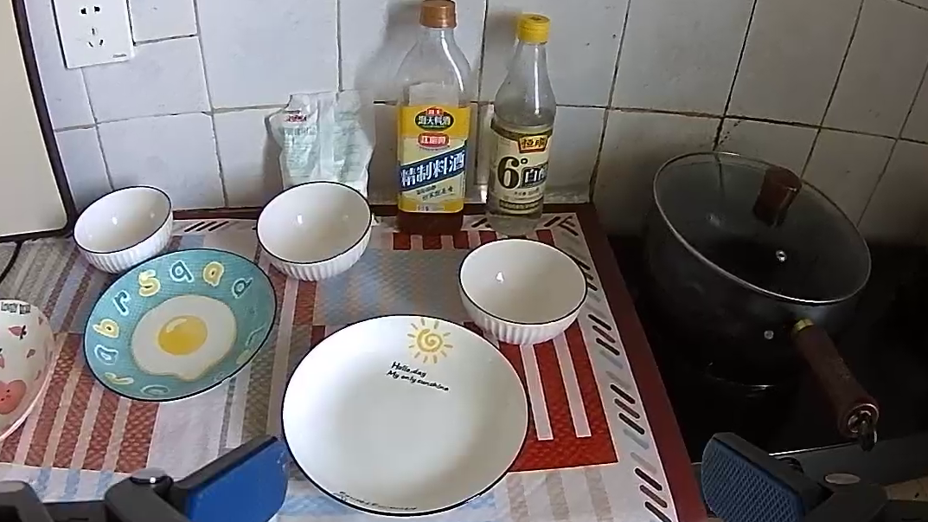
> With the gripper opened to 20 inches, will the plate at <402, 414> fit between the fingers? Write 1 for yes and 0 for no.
1
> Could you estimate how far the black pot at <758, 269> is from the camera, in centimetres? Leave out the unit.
57.1
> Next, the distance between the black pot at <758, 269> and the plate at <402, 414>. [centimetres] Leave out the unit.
34.8
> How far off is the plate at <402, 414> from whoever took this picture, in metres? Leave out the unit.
0.538
